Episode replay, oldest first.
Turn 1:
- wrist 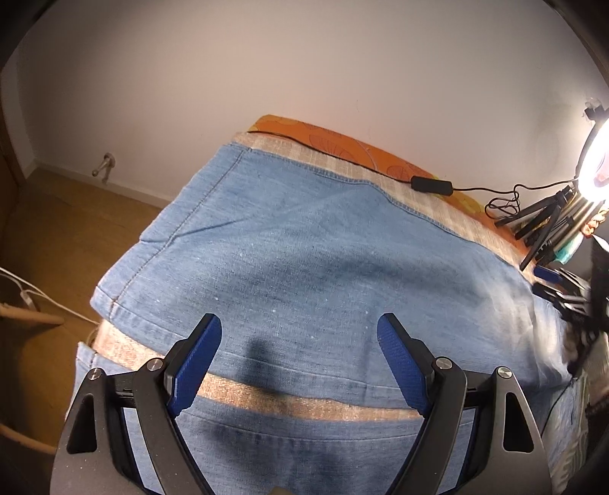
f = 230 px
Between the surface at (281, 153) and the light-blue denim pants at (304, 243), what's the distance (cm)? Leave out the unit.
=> 15.0
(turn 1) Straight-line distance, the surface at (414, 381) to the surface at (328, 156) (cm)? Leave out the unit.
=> 27.6
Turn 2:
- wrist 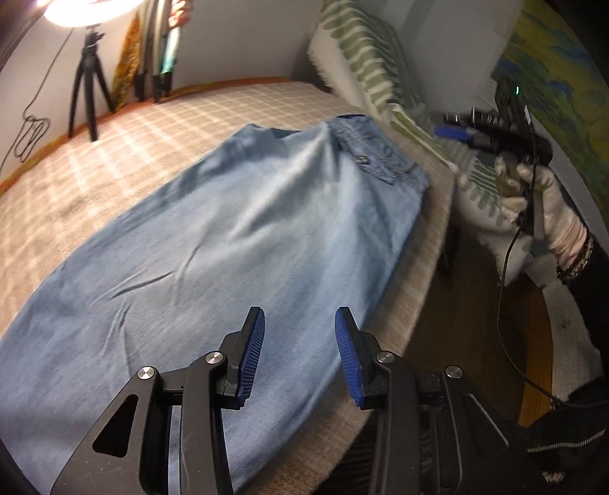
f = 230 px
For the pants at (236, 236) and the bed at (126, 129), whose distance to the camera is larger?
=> bed
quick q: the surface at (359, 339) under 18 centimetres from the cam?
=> yes
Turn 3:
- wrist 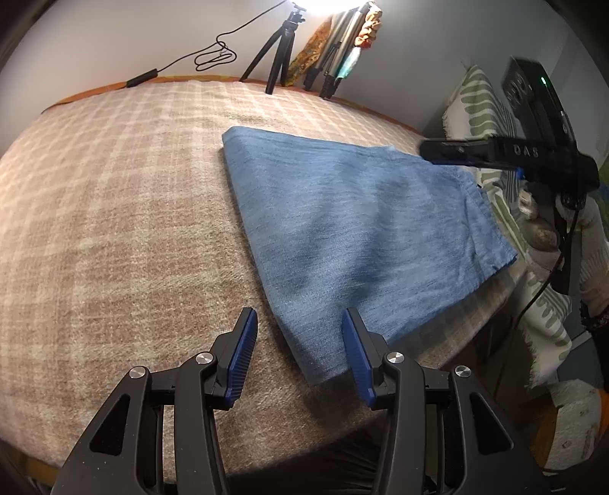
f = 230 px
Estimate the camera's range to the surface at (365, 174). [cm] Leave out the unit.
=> 26.8
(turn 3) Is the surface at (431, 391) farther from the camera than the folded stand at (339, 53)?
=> no
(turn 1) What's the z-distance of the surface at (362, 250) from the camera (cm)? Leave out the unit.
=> 18.5
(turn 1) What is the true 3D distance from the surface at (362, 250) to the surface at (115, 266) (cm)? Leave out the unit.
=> 19.6
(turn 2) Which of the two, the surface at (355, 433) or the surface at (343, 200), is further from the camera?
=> surface at (343, 200)
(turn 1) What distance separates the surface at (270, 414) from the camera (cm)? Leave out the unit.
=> 11.6
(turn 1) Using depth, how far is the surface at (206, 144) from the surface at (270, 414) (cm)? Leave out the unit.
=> 48.0
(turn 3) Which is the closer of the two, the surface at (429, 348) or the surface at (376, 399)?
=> surface at (376, 399)
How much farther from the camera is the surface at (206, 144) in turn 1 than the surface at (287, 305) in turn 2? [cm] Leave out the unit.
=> 23.4
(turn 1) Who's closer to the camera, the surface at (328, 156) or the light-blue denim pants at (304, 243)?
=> light-blue denim pants at (304, 243)
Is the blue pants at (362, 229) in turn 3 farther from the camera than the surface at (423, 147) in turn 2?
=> no
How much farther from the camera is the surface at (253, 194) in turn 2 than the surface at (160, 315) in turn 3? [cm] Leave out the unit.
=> 12.0
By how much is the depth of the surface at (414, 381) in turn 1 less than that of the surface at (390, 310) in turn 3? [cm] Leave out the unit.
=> 9.0
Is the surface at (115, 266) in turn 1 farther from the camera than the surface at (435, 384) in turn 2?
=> yes
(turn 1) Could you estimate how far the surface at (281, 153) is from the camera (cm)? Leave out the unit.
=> 26.3
